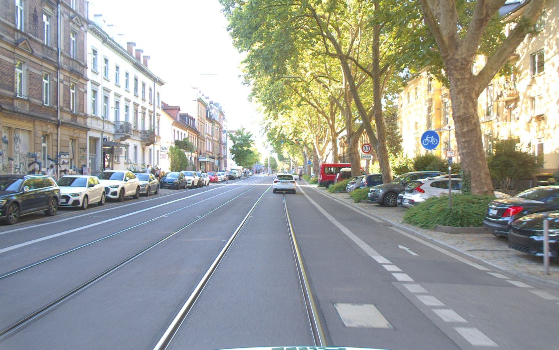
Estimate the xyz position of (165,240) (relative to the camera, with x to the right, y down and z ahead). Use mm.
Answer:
(-2715, 1482, 10784)

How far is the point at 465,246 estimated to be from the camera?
37.2 feet

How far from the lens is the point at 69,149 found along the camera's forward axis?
3325cm

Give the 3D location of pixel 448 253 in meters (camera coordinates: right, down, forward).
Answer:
(3.56, 1.69, 10.19)

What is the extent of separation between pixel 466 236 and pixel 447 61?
5.66 meters

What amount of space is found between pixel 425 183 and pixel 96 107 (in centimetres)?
2967

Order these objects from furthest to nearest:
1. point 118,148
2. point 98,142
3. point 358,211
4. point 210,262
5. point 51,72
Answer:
point 118,148 > point 98,142 > point 51,72 > point 358,211 > point 210,262

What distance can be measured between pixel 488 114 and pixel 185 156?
137 ft

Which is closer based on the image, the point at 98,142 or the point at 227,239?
the point at 227,239

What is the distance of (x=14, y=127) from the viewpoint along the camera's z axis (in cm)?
2674

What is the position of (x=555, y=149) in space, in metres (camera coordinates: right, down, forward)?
(16.89, -1.33, 29.25)

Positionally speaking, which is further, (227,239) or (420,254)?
(227,239)

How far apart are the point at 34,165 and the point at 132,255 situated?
23632 millimetres

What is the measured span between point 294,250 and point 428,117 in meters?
45.7

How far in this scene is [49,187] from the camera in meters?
17.4

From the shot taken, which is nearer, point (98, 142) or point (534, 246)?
point (534, 246)

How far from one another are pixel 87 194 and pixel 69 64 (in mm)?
16066

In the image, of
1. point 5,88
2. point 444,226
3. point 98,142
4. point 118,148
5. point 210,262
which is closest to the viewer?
point 210,262

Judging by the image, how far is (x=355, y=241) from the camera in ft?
36.6

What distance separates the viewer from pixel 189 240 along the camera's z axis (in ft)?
34.9

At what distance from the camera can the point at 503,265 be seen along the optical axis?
892 cm

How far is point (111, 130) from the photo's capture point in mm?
42176

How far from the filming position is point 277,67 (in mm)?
22896
